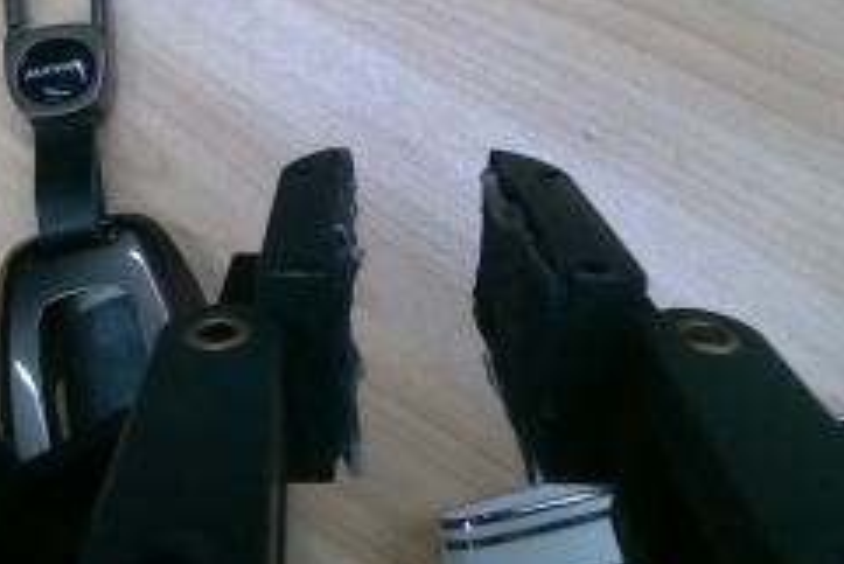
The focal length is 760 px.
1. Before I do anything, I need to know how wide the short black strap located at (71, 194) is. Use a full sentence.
Width-wise, the short black strap located at (71, 194) comes in at 12 mm.
